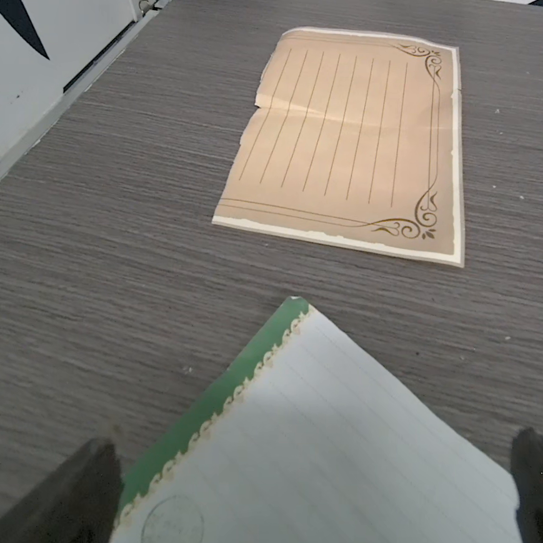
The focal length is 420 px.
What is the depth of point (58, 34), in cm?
34.8
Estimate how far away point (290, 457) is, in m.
0.14
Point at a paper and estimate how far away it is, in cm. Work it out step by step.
Pixel: (346, 167)
Edges: (249, 120), (460, 156)
Size in pixels = sqrt((460 - 249)^2 + (156 - 120)^2) = 214 px
Actual size ≈ 12.8 cm
Distance = focal length * actual size / size in pixels = 420 * 12.8 / 214 = 25.1 cm
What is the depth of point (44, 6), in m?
0.34
